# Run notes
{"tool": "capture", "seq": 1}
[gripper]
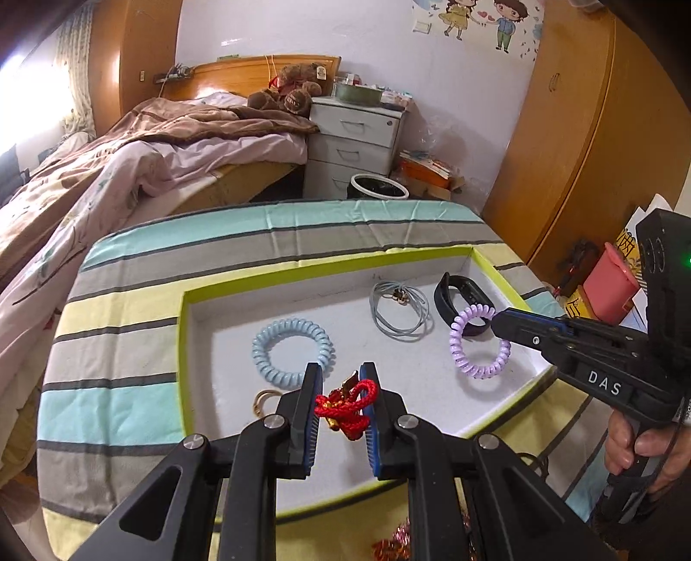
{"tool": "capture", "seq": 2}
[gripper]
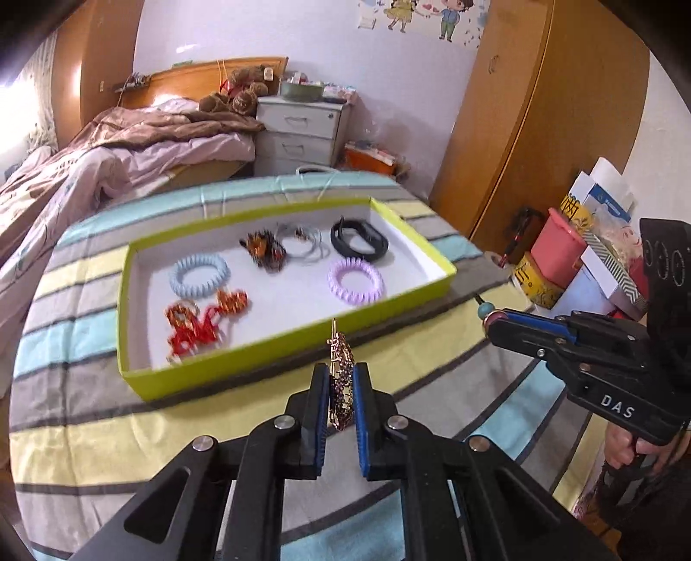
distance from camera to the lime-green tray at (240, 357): 15 centimetres
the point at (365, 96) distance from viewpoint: 120 centimetres
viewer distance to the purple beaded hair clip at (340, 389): 11 centimetres
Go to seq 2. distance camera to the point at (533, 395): 19 centimetres
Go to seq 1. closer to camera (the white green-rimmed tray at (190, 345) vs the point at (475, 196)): the white green-rimmed tray at (190, 345)
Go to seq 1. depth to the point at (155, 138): 50 centimetres
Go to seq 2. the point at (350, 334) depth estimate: 21 centimetres
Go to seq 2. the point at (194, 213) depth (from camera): 28 centimetres
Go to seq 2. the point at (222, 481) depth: 6 centimetres
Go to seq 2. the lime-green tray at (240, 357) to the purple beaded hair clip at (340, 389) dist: 7 centimetres
